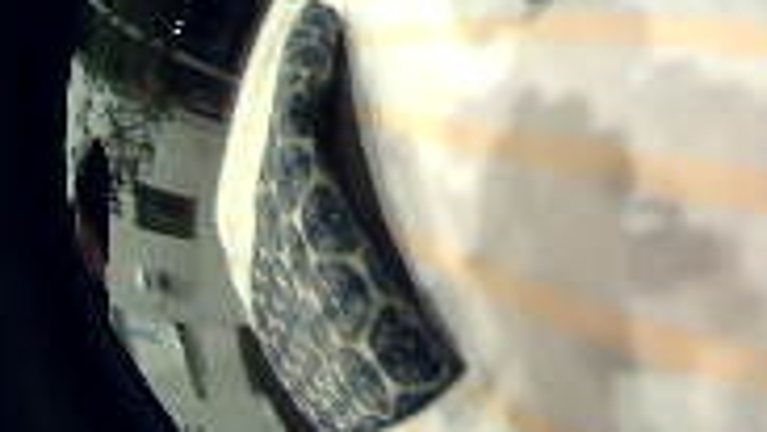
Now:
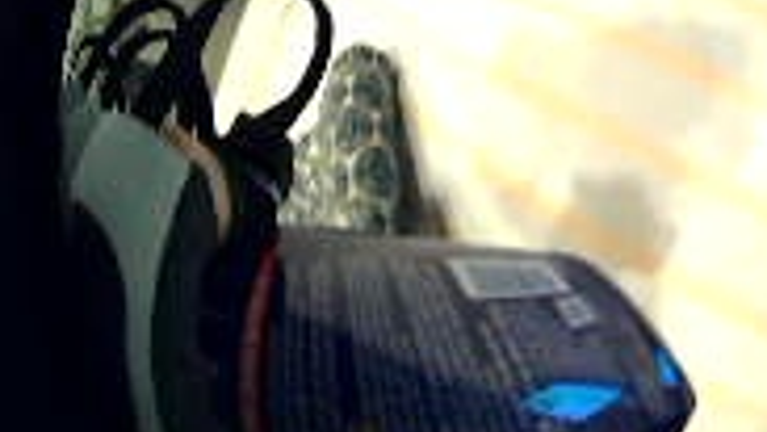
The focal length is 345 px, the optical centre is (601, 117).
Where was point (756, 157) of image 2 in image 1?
out of view
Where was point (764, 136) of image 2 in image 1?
out of view
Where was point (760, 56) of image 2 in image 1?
out of view
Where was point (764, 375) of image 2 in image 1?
out of view
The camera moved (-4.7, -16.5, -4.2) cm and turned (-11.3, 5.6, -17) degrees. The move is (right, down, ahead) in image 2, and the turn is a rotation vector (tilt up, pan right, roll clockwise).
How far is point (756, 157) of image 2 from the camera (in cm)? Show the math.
In image 1: out of view, so can't triangulate
Depth by eye ≈ 19.1 cm
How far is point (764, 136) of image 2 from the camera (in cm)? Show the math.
In image 1: out of view, so can't triangulate
Depth by eye ≈ 19.3 cm
